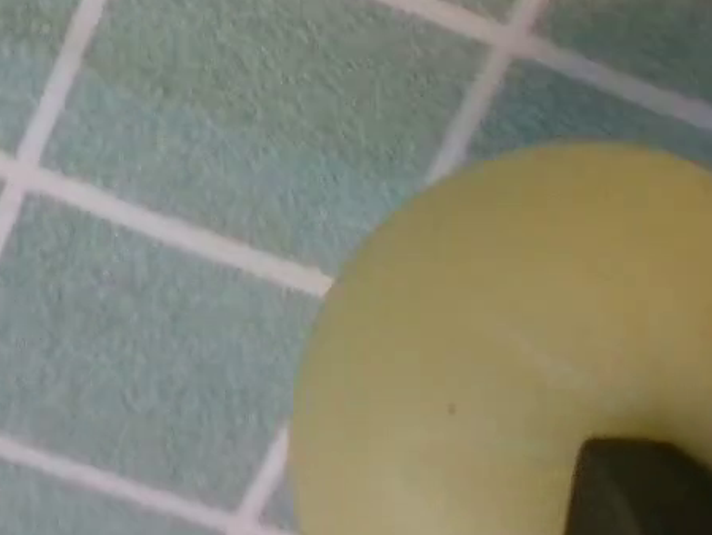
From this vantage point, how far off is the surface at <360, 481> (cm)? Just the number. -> 12.7
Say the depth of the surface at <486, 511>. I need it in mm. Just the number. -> 121
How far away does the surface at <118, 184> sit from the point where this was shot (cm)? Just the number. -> 17.6
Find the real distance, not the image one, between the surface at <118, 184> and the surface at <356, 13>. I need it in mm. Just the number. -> 36
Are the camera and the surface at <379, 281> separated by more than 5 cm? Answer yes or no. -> Yes.
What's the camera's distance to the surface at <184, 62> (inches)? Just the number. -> 6.7
